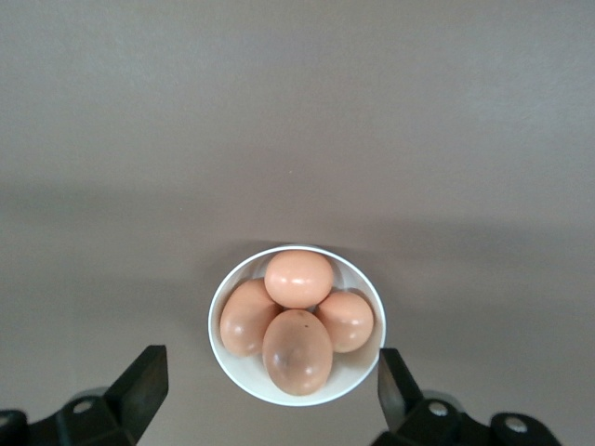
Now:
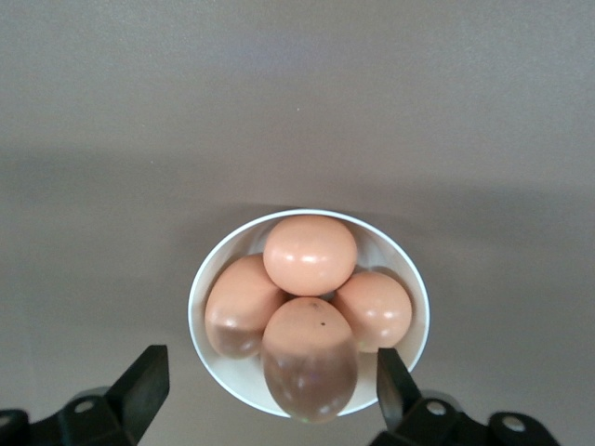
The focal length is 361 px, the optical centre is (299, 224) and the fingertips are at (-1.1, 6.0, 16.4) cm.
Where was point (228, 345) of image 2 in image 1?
[237, 346]
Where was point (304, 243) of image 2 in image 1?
[294, 270]
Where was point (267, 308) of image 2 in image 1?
[266, 317]
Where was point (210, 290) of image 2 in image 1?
[224, 304]
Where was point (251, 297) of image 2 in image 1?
[255, 310]
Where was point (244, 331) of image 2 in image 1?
[250, 335]
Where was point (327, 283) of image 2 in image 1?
[311, 299]
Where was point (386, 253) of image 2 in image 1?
[356, 278]
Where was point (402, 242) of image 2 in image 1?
[367, 270]
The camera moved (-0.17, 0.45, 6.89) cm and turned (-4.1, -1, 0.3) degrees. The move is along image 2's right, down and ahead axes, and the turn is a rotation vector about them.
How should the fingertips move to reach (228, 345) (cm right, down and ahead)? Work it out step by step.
In image 1: (237, 346)
Lens distortion: small
With the camera's turn undone = (237, 346) rotated by (4.1, 1, -0.3) degrees = (245, 318)
Disparity in y = 318 - 345 = -27 px
Pixels from centre = 318 - 224 = 94 px
Depth = (focal length × move down - pixels from centre × move ahead) / disparity = (361 × 0.45 - 94 × 6.89) / (-27) = (162.45 - 647.66) / (-27) = -485.21 / (-27) = 18.0 cm
Right of the camera = (x - centre x) × depth / focal length = (228 - 299) × 18.0 / 361 = -3.5 cm
Down from the camera = (y - centre y) × depth / focal length = (345 - 224) × 18.0 / 361 = 6.0 cm
From the fingertips = (right, down, depth) - fingertips = (-3.5, 6.0, 18.0) - (-1.1, 6.0, 16.4) = (-2.4, 0.0, 1.6) cm
Would the fingertips close on that exact spot? no
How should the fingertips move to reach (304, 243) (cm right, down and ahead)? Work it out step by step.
In image 1: (294, 270)
Lens distortion: small
With the camera's turn undone = (294, 270) rotated by (4.1, 1, -0.3) degrees = (300, 244)
Disparity in x = 300 - 304 = -4 px, too small to triangulate
Depth by eye ≈ 16.6 cm
Right of the camera = (x - centre x) × depth / focal length = (304 - 299) × 16.6 / 361 = 0.2 cm
Down from the camera = (y - centre y) × depth / focal length = (243 - 224) × 16.6 / 361 = 0.9 cm
From the fingertips = (right, down, depth) - fingertips = (0.2, 0.9, 16.6) - (-1.1, 6.0, 16.4) = (1.3, -5.1, 0.2) cm
Would the fingertips close on that exact spot? no
